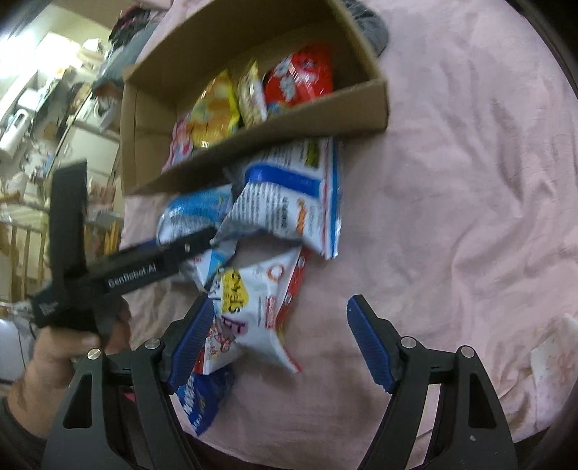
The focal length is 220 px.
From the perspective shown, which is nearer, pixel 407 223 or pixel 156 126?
pixel 407 223

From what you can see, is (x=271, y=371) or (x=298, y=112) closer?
(x=298, y=112)

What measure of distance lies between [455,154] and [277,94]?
16.2 centimetres

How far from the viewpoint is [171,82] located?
0.825 feet

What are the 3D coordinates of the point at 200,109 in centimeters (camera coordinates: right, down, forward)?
(-8.9, -14.6, 20.5)

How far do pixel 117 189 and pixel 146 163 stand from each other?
2156mm

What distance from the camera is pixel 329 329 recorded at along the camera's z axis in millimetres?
155

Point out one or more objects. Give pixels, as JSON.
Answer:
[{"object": "white snack bag", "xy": [253, 307]}]

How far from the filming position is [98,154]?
1772 millimetres

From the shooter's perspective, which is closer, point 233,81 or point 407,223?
point 407,223

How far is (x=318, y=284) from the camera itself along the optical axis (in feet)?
0.554

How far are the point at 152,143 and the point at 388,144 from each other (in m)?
0.294

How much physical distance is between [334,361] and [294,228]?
0.105 meters

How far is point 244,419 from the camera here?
170 mm

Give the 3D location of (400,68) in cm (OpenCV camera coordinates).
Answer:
(12.9, -18.3, 15.7)

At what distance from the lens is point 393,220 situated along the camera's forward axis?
5.87 inches

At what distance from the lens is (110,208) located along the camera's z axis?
1759 mm

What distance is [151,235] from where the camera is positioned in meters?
0.293
